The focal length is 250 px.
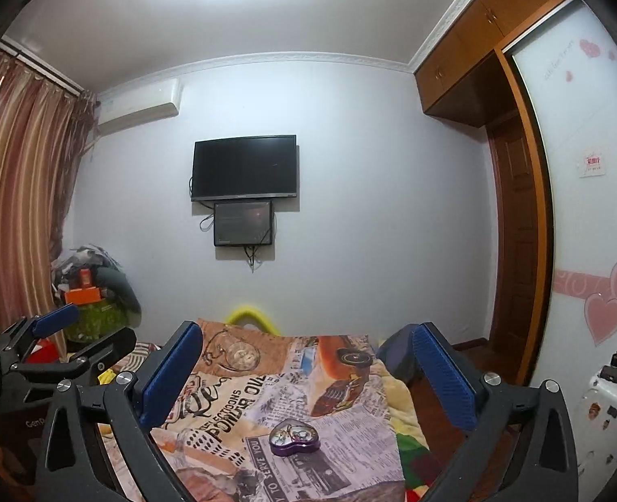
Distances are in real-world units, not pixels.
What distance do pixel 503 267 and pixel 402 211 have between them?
3.490 ft

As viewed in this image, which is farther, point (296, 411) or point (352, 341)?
point (352, 341)

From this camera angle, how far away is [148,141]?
1.581 metres

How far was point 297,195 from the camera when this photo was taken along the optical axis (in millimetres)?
1673

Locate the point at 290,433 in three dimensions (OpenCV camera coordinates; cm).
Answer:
(-3.6, 38.6, 42.6)

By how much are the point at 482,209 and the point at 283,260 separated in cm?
175.8

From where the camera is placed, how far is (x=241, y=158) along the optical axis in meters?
1.571

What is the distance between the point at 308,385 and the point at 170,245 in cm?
147.0

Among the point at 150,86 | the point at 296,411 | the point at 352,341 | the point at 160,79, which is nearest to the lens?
the point at 296,411

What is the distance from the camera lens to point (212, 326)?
92.2 centimetres

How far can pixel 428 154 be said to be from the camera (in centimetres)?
173.4

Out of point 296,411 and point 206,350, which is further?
point 206,350

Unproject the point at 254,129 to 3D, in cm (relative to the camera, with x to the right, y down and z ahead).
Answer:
(-38.9, -88.5, 164.1)

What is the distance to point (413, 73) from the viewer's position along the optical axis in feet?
5.528

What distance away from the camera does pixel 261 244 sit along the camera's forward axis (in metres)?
1.606

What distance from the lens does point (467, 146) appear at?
1.763m

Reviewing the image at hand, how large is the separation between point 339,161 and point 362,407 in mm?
1546

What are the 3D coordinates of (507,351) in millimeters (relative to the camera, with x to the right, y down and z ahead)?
(1670, 827, 1469)

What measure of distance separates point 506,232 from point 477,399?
2.238m

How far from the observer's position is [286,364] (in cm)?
84.9

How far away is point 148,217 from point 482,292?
283.9 centimetres

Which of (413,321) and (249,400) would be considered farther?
(413,321)

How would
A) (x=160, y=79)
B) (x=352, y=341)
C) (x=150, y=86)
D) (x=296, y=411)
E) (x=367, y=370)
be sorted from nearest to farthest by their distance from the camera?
(x=296, y=411), (x=367, y=370), (x=352, y=341), (x=150, y=86), (x=160, y=79)
